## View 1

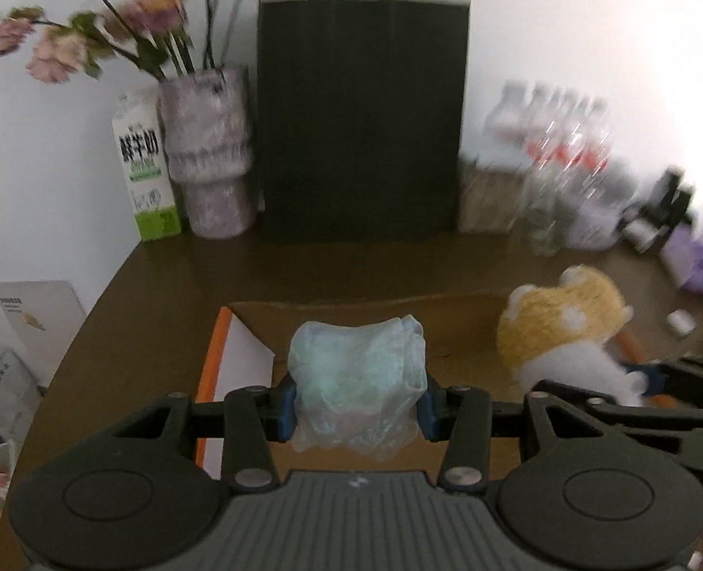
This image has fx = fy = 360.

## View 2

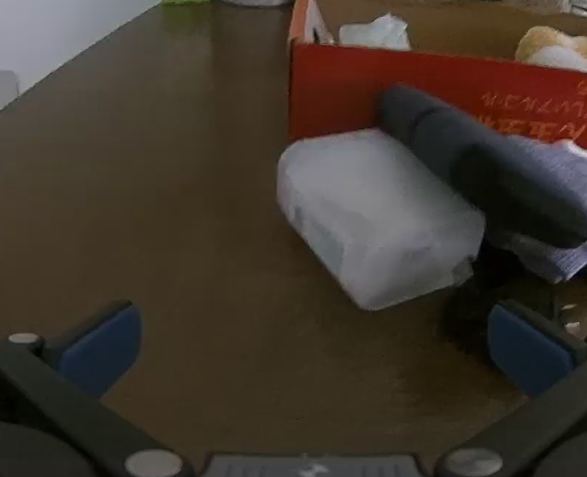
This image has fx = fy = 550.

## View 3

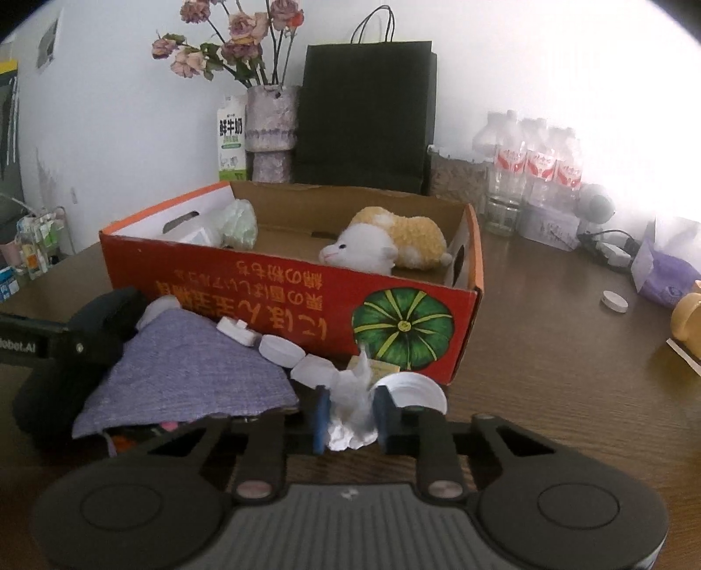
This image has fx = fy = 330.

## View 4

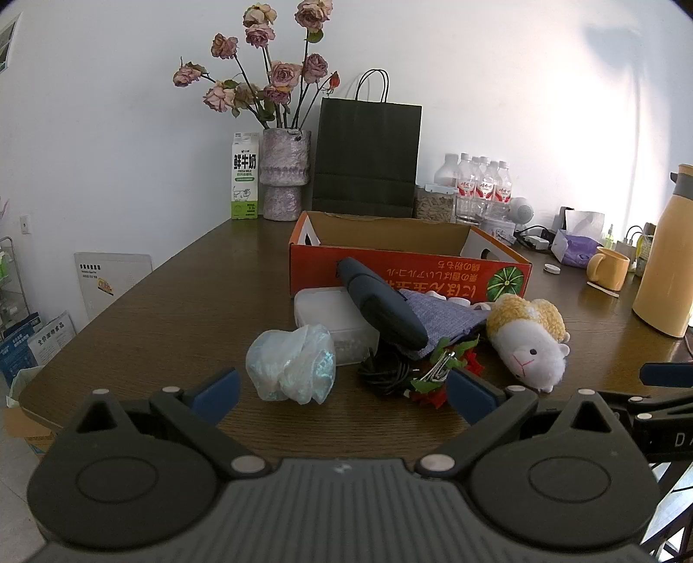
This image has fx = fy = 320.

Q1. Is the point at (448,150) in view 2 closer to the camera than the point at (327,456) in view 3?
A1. no

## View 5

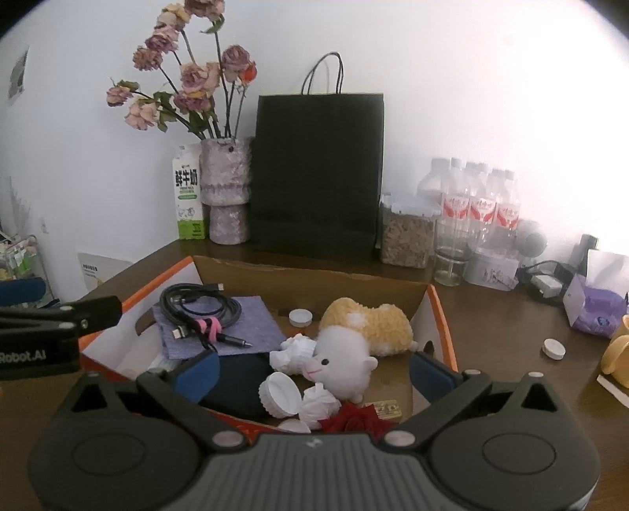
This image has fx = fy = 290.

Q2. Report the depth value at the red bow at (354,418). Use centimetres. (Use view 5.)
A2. around 21.2 centimetres

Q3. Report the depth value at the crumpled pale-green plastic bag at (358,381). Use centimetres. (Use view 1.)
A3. around 11.8 centimetres

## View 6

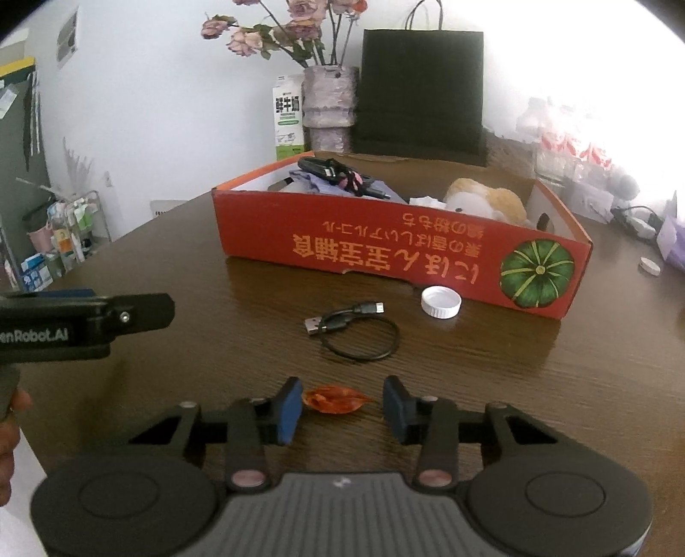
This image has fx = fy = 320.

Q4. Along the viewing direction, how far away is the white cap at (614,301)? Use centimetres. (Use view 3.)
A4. around 31.1 centimetres

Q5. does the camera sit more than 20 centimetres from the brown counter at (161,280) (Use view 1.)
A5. yes

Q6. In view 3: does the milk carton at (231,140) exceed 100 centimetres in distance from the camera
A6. no

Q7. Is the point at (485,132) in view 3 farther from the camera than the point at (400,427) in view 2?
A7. yes

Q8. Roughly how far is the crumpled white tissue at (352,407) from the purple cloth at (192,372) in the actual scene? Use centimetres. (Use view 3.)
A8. around 9.3 centimetres

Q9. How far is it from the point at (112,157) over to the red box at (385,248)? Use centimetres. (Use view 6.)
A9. around 159.7 centimetres

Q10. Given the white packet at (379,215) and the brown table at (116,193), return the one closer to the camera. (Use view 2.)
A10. the white packet

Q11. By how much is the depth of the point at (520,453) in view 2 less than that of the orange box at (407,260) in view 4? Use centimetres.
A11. 32.5 centimetres

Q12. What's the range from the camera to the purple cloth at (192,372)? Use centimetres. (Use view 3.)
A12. around 16.3 centimetres

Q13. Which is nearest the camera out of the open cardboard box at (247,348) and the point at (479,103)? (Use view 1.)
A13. the open cardboard box at (247,348)

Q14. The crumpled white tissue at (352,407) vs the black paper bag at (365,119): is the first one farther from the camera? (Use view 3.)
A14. no

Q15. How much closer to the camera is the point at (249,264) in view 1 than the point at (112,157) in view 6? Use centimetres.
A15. 65.6 centimetres

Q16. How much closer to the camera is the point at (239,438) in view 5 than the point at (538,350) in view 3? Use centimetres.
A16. 18.7 centimetres

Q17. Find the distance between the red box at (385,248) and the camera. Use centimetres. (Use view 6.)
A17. around 24.4 centimetres

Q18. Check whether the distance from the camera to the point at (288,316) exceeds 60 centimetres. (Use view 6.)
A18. no

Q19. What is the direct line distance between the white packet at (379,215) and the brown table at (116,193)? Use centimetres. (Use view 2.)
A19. around 16.1 centimetres

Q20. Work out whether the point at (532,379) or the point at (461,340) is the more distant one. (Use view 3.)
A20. the point at (532,379)

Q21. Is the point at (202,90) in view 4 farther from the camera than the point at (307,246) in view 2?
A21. yes

